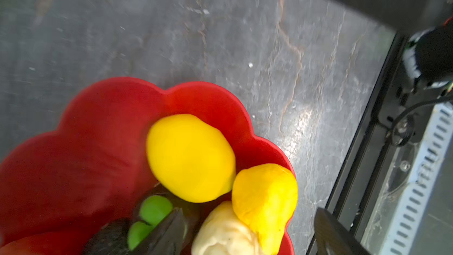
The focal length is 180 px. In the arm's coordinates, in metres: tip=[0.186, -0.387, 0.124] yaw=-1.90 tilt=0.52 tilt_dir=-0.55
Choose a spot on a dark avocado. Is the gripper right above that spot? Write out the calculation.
Dark avocado: pixel (106, 246)
Going straight down, the gripper lands at: (239, 181)
Offset right in the picture ≈ -0.110 m
Offset up in the picture ≈ -0.050 m
Picture right, in the arm's axes = (cos(yaw), sin(yaw)) = (cos(-1.90), sin(-1.90)) = (-0.323, -0.946)
Picture up, in the arm's axes = (-sin(yaw), cos(yaw)) = (0.946, -0.323)
Move = offset right × picture right + offset up × picture up = -0.110 × (-0.323, -0.946) + (-0.050) × (0.946, -0.323) = (-0.012, 0.120) m
Goal = tip + move = (0.186, -0.387) + (-0.012, 0.120) = (0.174, -0.267) m
Distance to move = √((-0.012)² + 0.120²) = 0.121 m
Lined up (within 0.02 m)? 0.121 ≥ 0.02, so no
